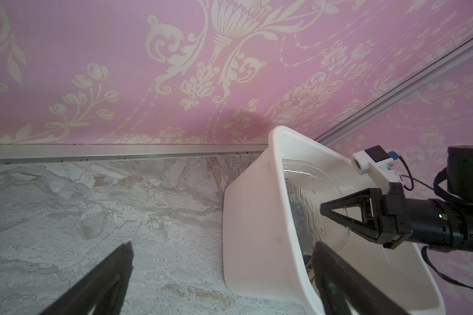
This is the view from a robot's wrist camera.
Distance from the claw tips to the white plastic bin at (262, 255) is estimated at 0.168 meters.
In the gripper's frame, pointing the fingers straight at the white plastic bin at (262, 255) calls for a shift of 0.050 meters right and 0.133 meters down.
